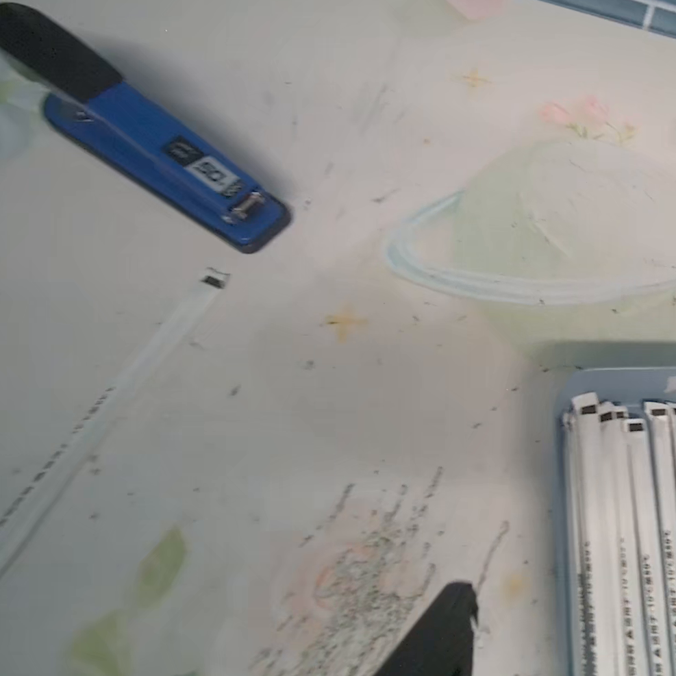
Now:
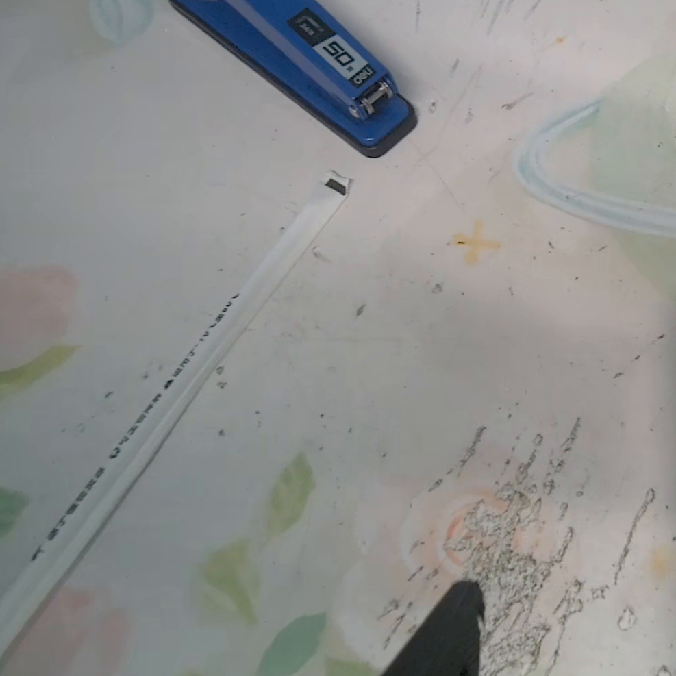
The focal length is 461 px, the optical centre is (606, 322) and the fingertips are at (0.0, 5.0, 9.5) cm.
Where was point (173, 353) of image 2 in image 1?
[45, 447]
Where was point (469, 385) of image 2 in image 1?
[338, 448]
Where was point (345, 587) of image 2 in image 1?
[216, 645]
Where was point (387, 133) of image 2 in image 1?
[262, 231]
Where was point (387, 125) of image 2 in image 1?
[262, 225]
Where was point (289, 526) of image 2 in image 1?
[161, 595]
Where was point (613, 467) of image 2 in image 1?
[471, 506]
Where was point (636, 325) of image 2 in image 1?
[493, 381]
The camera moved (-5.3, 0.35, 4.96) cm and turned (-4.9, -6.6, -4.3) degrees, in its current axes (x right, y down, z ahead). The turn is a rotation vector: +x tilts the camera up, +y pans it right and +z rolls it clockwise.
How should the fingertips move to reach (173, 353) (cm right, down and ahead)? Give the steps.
In image 1: (45, 447)
Lens distortion: small, but non-square pixels can throw off triangulation
Depth by eye ≈ 20.2 cm
Right of the camera ≈ -18.9 cm
Down from the camera ≈ 1.2 cm
From the fingertips = (right, down, depth) − fingertips = (-18.9, 1.2, 20.2) − (0.0, 5.0, 9.5) = (-18.9, -3.8, 10.7) cm
Between the fingers? no
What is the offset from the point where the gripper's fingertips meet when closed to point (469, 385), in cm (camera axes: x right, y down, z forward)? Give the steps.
In image 1: (338, 448)
Lens distortion: small
With the camera's turn undone = (338, 448) rotated by (4.9, 6.6, 4.3) degrees = (402, 384)
Shift in x = 402 − 469 = -67 px
Pixels from centre = 402 − 606 = -204 px
Depth = (focal length × move right − pixels from centre × move ahead) / shift = (461 × (-5.3) − (-204) × 4.96) / (-67) = (-2443.3 − (-1011.84)) / (-67) = -1431.46 / (-67) = 21.4 cm
Right of the camera ≈ -6.3 cm
Down from the camera ≈ 2.7 cm
From the fingertips = (right, down, depth) − fingertips = (-6.3, 2.7, 21.4) − (0.0, 5.0, 9.5) = (-6.3, -2.3, 11.9) cm
Between the fingers? no
